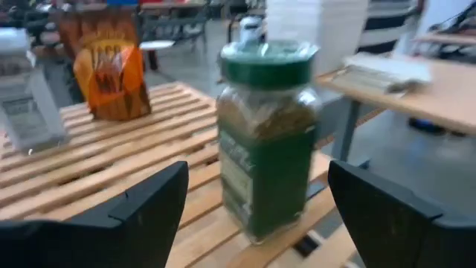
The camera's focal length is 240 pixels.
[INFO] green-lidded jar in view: yep
